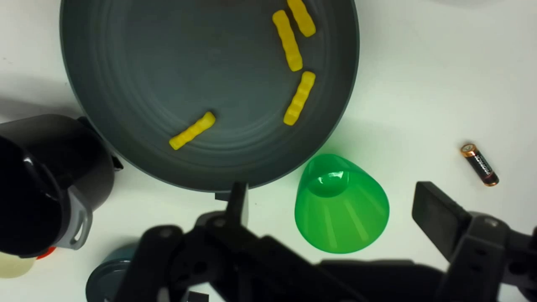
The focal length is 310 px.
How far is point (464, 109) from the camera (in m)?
0.296
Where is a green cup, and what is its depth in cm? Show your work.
Location: (342, 208)
Endpoints: (319, 249), (360, 168)
Span in pixels = sqrt((360 - 319)**2 + (249 - 168)**2) = 91 px
Actual span ~ 8.1 cm
Depth = focal length * actual span / span in pixels = 310 * 8.1 / 91 = 27.6 cm
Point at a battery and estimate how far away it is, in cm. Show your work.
Location: (470, 152)
Endpoints: (465, 145), (495, 185)
Span in pixels = sqrt((495 - 465)**2 + (185 - 145)**2) = 50 px
Actual span ~ 5.2 cm
Depth = focal length * actual span / span in pixels = 310 * 5.2 / 50 = 32.2 cm
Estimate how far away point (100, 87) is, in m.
0.282
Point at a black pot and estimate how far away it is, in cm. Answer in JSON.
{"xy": [56, 172], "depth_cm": 24.5}
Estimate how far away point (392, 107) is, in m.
0.298
